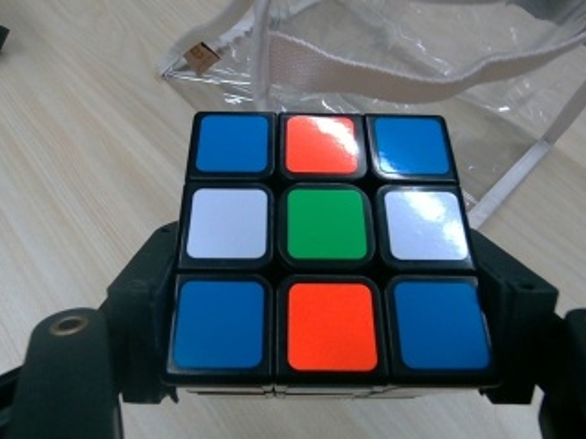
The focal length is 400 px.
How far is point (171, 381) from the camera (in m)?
0.067
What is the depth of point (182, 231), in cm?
7.9
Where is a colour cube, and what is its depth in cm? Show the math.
Location: (328, 306)
Opposite edges: (178, 255), (473, 255)
Size in pixels = 473 − 178 = 295 px
Actual size ≈ 5.7 cm
Distance = focal length × actual size ÷ size in pixels = 400 × 5.7 ÷ 295 = 7.7 cm
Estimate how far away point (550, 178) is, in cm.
29.1
